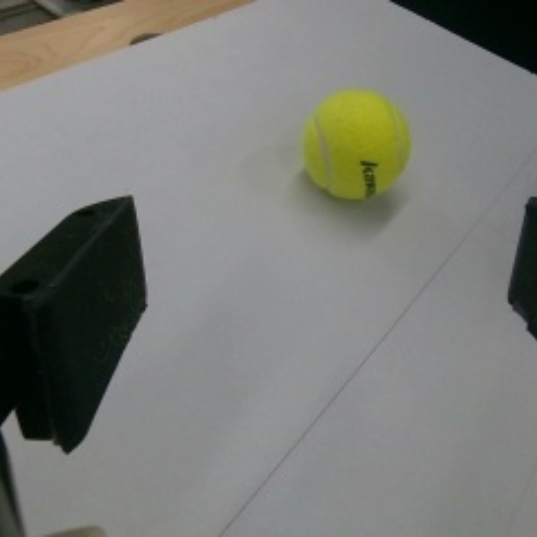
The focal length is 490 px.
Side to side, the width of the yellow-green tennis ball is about 6 cm.
